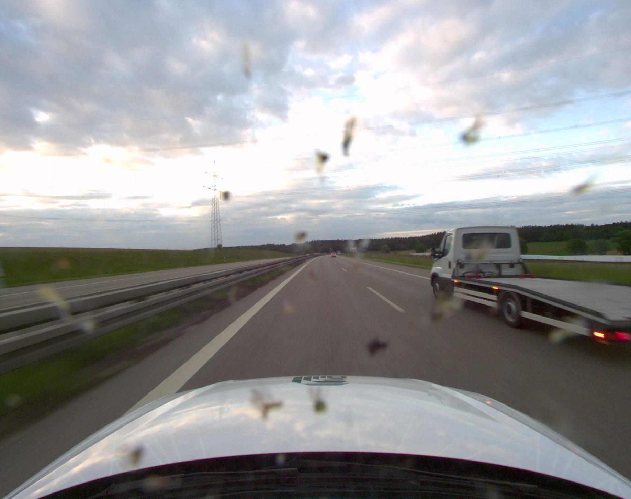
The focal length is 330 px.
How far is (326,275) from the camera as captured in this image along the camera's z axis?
21.9 m

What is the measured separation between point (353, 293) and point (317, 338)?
244 inches

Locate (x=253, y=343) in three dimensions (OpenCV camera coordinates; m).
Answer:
(-1.04, 1.56, 5.63)

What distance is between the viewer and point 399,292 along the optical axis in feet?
39.9

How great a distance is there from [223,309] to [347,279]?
32.6 ft

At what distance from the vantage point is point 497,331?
620 cm

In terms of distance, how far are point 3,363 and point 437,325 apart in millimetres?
6428

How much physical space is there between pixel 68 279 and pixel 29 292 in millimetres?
12244

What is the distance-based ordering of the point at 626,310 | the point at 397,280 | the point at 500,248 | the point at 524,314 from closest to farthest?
the point at 626,310 < the point at 524,314 < the point at 500,248 < the point at 397,280

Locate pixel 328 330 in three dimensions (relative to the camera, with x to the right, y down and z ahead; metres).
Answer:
(0.27, 1.54, 6.39)

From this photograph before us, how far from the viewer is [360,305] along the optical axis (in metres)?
9.48

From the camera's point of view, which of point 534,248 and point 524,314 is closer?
point 524,314

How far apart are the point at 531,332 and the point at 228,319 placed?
6104 mm

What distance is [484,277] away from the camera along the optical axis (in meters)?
8.01

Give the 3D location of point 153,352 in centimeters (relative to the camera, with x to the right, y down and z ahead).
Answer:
(-247, 155, 506)

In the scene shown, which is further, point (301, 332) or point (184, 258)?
point (184, 258)

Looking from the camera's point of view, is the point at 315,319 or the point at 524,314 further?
the point at 315,319

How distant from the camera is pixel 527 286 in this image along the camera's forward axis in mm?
6286

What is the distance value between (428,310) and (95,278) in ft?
87.3

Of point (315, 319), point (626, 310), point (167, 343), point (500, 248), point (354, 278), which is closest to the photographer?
point (626, 310)

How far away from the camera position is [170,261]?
1947 inches

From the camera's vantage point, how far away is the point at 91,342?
5082 millimetres

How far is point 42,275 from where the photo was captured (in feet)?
47.6
